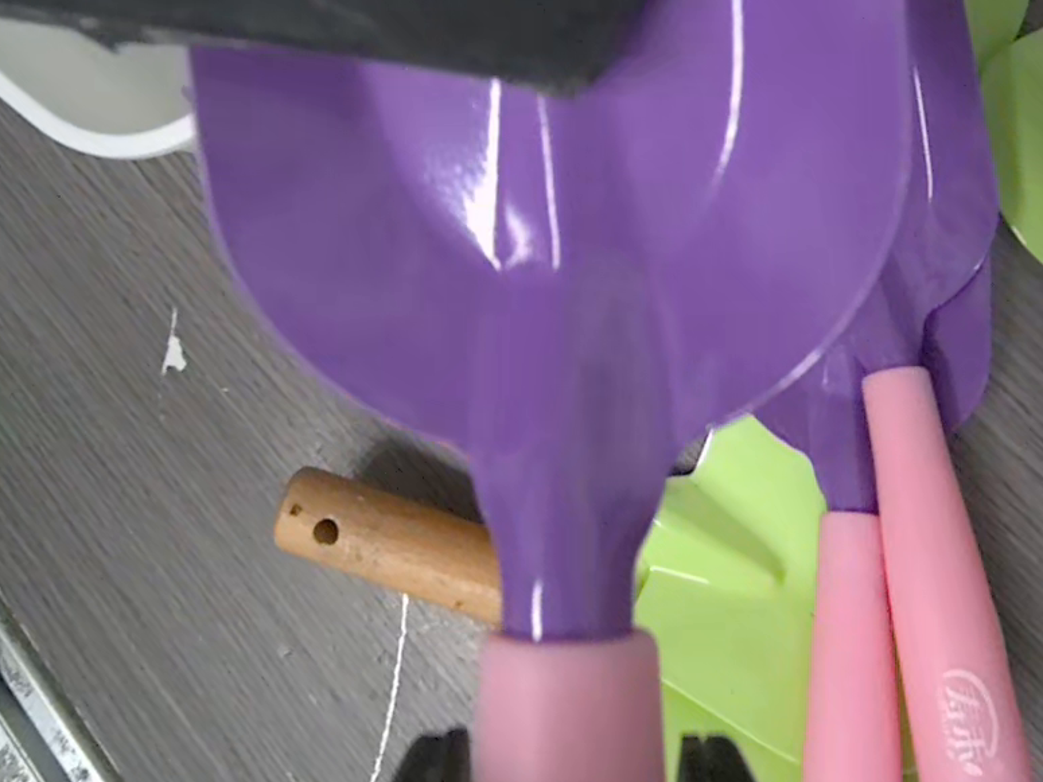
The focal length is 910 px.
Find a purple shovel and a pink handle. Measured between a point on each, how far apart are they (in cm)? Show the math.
Purple shovel: pixel (545, 272), depth ≈ 9.2 cm
Pink handle: pixel (976, 766), depth ≈ 19.9 cm
Gap in the image plane ≈ 13.6 cm
Depth gap = 19.9 - 9.2 = 10.7 cm
Distance = √(gap in the image plane² + depth gap²) = √(13.6² + 10.7²) = 17.3 cm
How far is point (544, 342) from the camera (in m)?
0.091
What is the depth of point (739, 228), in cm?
9.1
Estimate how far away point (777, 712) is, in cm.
23.8
